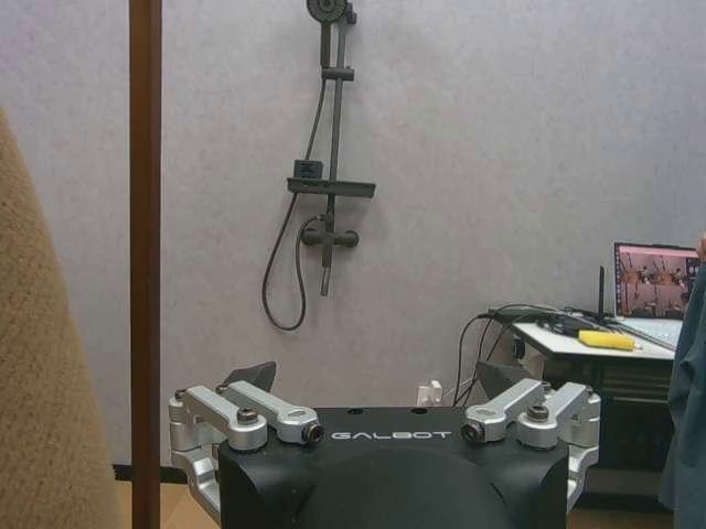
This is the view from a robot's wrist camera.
Tell me how far into the scene the surface at x=135, y=43 sits, measured from the camera. Report lengths in metres. Round it. Just the number.
Answer: 0.7
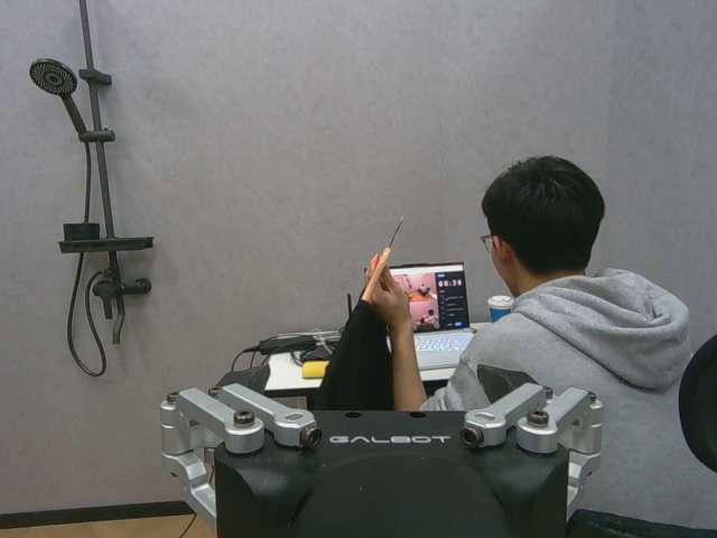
Tell me how far into the scene the surface at x=421, y=258 sits, measured from the camera. Report lengths in metres. Round it. Just the number.
Answer: 1.7
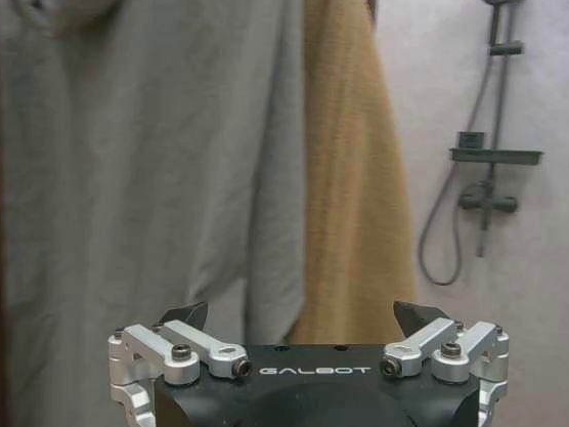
Tell me how far into the scene the surface at x=28, y=0 sits, measured from the camera. Report lengths in metres. Round it. Just the number.
Answer: 0.3
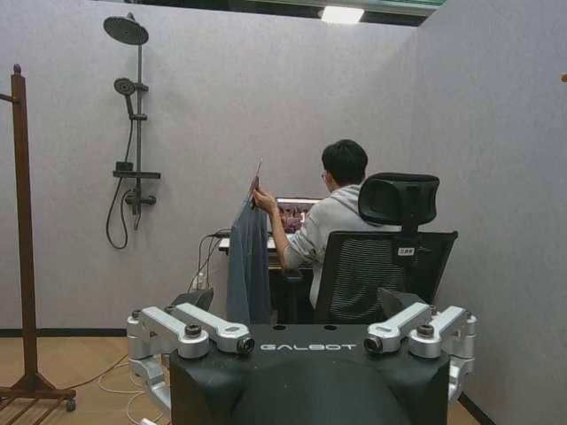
Tell me how far into the scene the surface at x=162, y=121 sits, measured from the camera. Report lengths in metres. Round it. Just the number.
Answer: 2.3
